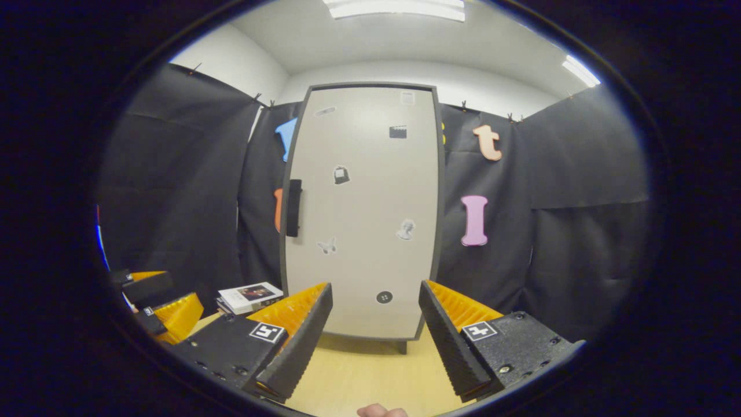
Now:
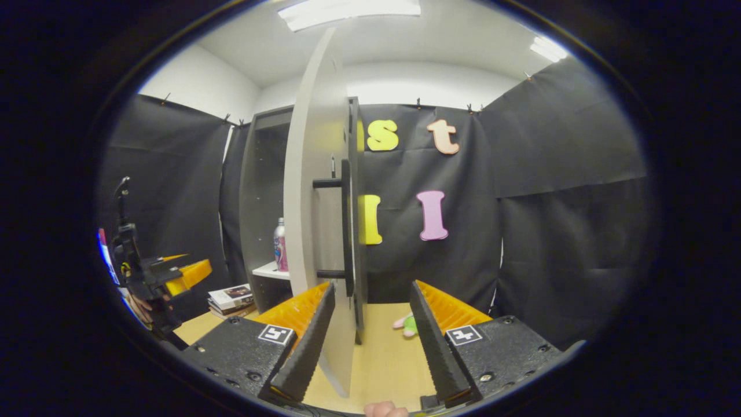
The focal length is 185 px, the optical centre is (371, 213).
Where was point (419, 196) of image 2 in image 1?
[464, 199]
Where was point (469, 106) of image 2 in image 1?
[509, 115]
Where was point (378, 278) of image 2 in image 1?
hidden
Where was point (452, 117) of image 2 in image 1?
[495, 124]
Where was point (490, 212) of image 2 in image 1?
[524, 221]
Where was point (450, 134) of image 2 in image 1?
[494, 141]
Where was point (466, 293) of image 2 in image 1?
[493, 300]
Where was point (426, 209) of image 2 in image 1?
[470, 214]
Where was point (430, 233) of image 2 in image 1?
[471, 239]
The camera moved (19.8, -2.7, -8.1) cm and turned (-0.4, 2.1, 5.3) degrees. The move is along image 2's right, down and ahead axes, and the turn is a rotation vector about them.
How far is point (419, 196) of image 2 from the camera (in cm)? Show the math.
Same point in image 1: (464, 199)
Lens distortion: too large to triangulate
Depth by eye ≈ 105.8 cm
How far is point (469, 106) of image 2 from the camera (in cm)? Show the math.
Same point in image 1: (509, 115)
Lens distortion: too large to triangulate
Depth by eye ≈ 101.8 cm
